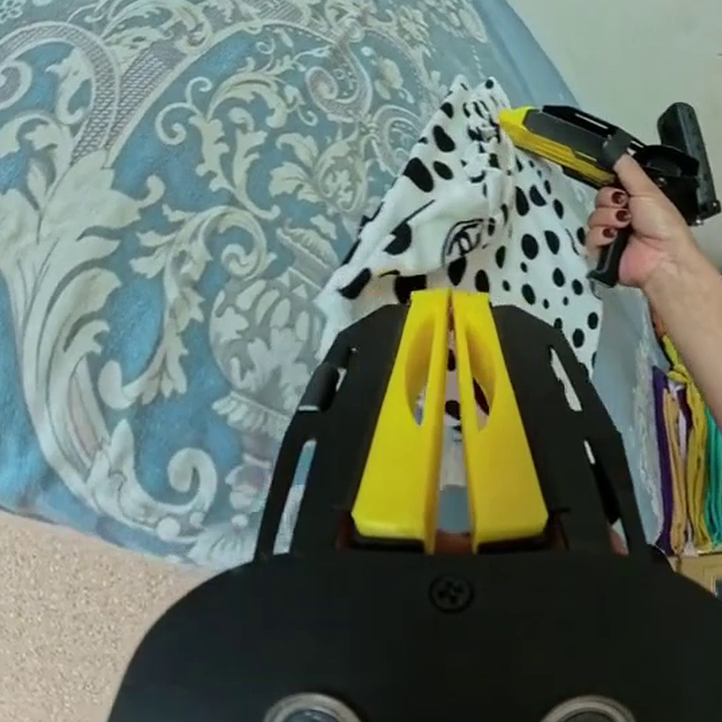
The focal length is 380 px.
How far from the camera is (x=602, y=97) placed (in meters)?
0.887

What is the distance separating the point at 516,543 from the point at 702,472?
1.111 meters

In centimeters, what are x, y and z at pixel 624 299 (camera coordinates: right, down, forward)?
(64.7, -14.0, 77.4)

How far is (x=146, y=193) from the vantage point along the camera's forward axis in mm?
191

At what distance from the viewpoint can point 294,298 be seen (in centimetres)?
24.5

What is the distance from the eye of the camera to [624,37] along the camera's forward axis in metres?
0.669

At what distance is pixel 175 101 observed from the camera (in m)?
0.203

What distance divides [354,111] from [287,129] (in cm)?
9.0

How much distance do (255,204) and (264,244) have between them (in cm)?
2.9

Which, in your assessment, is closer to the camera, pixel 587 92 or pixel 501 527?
pixel 501 527

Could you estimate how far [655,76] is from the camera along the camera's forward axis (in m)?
0.733

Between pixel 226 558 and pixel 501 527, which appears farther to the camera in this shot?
pixel 226 558

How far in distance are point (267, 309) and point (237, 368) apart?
4.2 cm

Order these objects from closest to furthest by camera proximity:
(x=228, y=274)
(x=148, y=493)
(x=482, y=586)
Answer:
(x=482, y=586)
(x=148, y=493)
(x=228, y=274)

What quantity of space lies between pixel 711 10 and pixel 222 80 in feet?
4.541

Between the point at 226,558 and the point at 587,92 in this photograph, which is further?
the point at 587,92

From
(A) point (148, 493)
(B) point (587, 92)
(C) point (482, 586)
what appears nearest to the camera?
(C) point (482, 586)

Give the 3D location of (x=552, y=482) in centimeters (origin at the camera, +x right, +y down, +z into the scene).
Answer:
(3.6, 2.5, 6.6)

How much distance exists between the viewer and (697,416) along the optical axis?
754 millimetres

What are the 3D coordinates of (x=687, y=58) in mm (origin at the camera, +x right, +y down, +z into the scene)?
(987, -951, 622)

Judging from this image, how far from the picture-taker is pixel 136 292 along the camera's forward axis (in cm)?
18.4

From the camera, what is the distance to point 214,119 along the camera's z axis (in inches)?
8.71

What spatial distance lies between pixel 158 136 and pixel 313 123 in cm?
13.2
